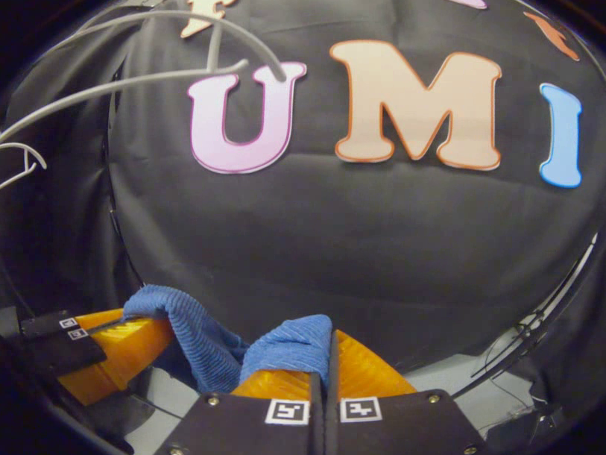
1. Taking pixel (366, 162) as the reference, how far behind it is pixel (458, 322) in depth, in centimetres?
8.2
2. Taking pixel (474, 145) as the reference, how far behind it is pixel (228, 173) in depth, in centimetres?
16.5
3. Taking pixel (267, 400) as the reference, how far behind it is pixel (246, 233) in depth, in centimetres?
49.6
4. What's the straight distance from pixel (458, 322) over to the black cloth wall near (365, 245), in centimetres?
39.7
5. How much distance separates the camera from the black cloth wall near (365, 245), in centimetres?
49.3
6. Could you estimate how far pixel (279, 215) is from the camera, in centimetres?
52.1
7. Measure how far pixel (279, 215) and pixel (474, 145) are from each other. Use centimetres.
44.7
